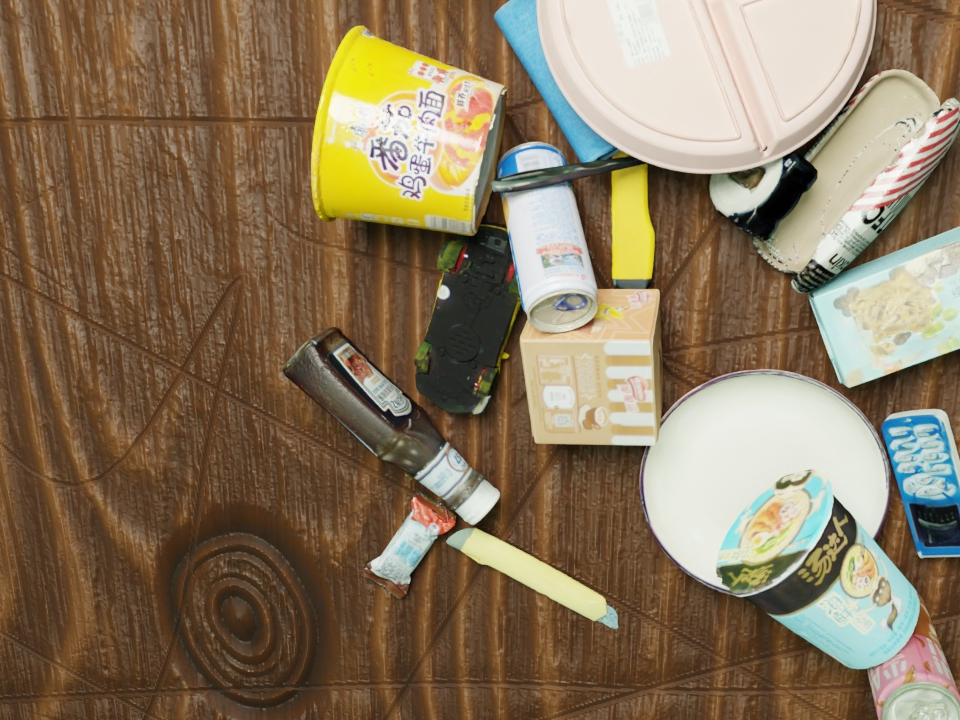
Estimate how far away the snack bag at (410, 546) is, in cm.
79.7
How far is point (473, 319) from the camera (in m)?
0.703
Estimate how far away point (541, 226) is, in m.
0.627
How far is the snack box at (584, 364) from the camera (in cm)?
69.0
